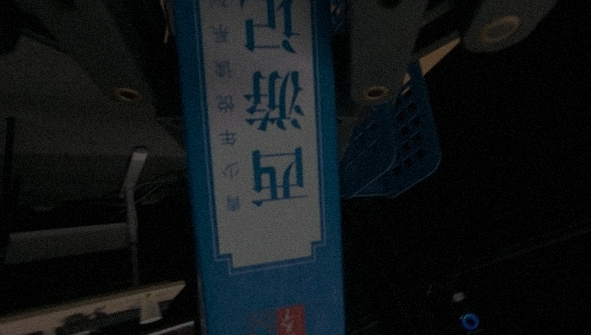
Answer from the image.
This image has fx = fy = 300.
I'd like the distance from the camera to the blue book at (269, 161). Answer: 0.07 m
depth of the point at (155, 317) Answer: 1.23 m
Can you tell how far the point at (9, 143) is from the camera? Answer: 1.14 m
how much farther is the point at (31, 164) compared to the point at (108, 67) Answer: 1.36 m
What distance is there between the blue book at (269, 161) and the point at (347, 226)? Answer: 1.80 m
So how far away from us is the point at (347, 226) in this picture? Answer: 1.81 m
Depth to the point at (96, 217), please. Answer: 1.84 m
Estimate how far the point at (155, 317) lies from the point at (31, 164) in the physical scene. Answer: 0.94 m
